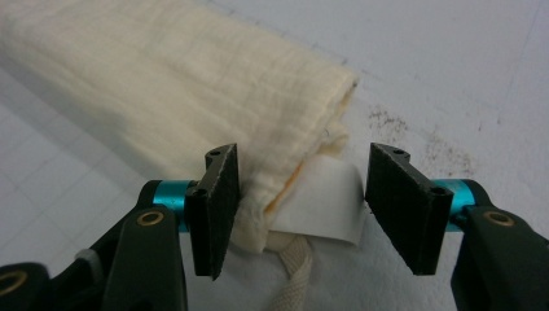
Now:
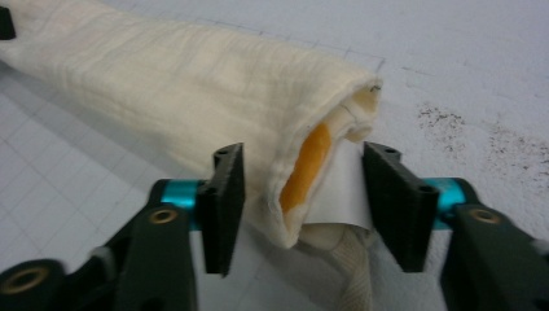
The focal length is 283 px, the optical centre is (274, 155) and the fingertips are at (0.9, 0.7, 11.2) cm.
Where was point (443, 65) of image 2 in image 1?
[397, 74]
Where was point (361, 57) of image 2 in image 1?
[326, 54]
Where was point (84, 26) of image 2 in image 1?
out of view
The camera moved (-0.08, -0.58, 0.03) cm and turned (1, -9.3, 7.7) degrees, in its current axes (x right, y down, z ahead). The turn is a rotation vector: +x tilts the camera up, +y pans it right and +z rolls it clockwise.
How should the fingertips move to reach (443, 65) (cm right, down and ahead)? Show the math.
In image 1: (397, 74)
Lens distortion: small
With the camera's turn undone = (397, 74) rotated by (-1, 9.3, -7.7) degrees = (442, 52)
Shift in y = 52 - 65 = -13 px
Pixels from centre = 52 - 155 = -103 px
Depth = (focal length * move down - pixels from centre * move ahead) / shift = (283 * (-0.58) - (-103) * 0.03) / (-13) = (-164.14 - (-3.09)) / (-13) = -161.05 / (-13) = 12.4 cm
Right of the camera = (x - centre x) * depth / focal length = (443 - 274) * 12.4 / 283 = 7.4 cm
Down from the camera = (y - centre y) * depth / focal length = (65 - 155) * 12.4 / 283 = -3.9 cm
Offset = (right, down, depth) - fingertips = (7.4, -3.9, 12.4) - (0.9, 0.7, 11.2) = (6.5, -4.6, 1.2) cm
Would the fingertips close on that exact spot? no
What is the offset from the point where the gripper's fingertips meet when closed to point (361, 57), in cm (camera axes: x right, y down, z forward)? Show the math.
In image 1: (326, 54)
Lens distortion: small
With the camera's turn undone = (326, 54) rotated by (-1, 9.3, -7.7) degrees = (360, 46)
Shift in y = 46 - 57 = -11 px
Pixels from centre = 46 - 155 = -109 px
Depth = (focal length * move down - pixels from centre * move ahead) / shift = (283 * (-0.58) - (-109) * 0.03) / (-11) = (-164.14 - (-3.27)) / (-11) = -160.87 / (-11) = 14.6 cm
Right of the camera = (x - centre x) * depth / focal length = (361 - 274) * 14.6 / 283 = 4.5 cm
Down from the camera = (y - centre y) * depth / focal length = (57 - 155) * 14.6 / 283 = -5.1 cm
Offset = (right, down, depth) - fingertips = (4.5, -5.1, 14.6) - (0.9, 0.7, 11.2) = (3.6, -5.8, 3.4) cm
Would the fingertips close on that exact spot? no
